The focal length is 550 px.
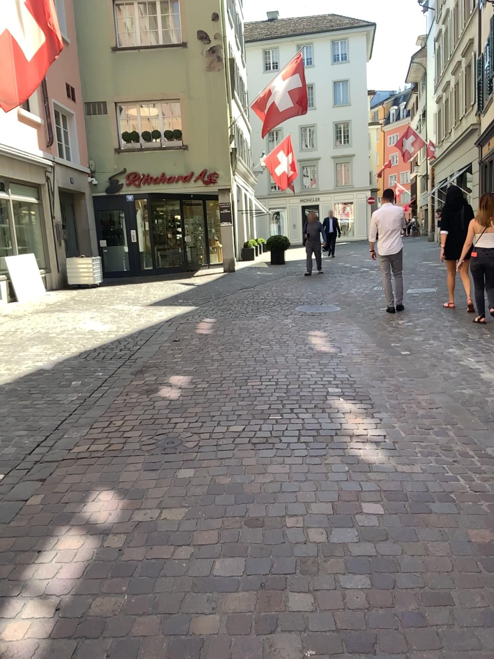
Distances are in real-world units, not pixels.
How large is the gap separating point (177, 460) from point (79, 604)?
126 cm

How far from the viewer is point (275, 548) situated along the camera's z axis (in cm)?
230

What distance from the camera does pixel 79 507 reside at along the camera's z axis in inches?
109

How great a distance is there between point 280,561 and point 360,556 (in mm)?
322

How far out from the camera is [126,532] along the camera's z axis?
2.49 m

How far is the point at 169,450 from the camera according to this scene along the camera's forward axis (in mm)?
3395

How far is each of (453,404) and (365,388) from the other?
691mm

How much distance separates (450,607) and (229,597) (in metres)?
0.78

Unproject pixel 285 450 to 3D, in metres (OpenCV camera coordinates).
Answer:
(0.22, 0.73, 3.29)

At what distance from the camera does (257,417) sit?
12.7 feet

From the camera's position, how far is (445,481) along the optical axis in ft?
9.27

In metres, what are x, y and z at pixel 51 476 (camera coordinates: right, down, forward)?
(-1.13, 0.85, 3.16)

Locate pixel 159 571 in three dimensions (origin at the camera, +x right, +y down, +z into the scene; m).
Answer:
(-0.35, 0.97, 2.18)

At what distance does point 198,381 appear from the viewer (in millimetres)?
4867

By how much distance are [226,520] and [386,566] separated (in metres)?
0.75

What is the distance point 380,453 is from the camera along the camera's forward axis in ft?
10.5

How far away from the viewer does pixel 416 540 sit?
7.59 ft
